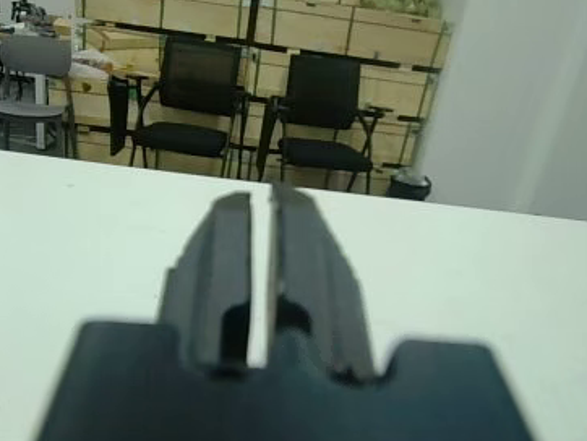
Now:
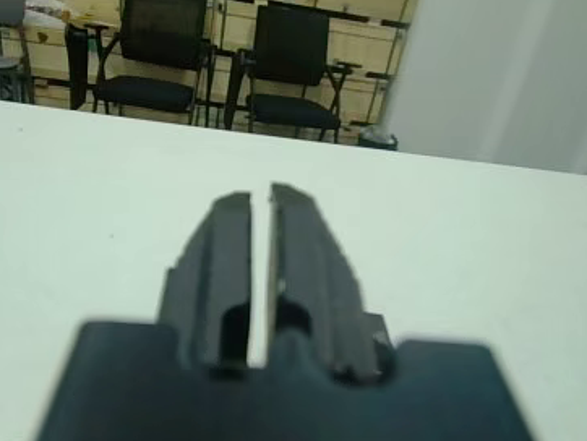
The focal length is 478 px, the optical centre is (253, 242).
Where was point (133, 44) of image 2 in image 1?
[171, 92]
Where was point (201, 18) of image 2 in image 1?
[236, 67]
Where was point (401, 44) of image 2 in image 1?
[432, 88]
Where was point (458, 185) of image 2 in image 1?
[499, 241]
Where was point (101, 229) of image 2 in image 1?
[144, 292]
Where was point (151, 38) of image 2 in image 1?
[188, 86]
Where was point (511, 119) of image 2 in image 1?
[548, 161]
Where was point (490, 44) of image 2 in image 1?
[524, 87]
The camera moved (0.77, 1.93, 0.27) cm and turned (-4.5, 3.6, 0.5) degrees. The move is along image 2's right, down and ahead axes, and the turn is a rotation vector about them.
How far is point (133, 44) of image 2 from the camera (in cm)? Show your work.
In image 1: (171, 92)
Lens distortion: small
Without the rotation = (171, 92) rotated by (4.5, -3.6, -0.5) degrees = (135, 48)
Disparity in y = 48 − 44 = 4 px, too small to triangulate
Depth by eye ≈ 253.3 cm
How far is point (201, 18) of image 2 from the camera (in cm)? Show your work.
In image 1: (236, 67)
Lens distortion: small
Without the rotation = (236, 67) rotated by (4.5, -3.6, -0.5) degrees = (203, 22)
Disparity in y = 22 − 18 = 4 px, too small to triangulate
Depth by eye ≈ 252.9 cm
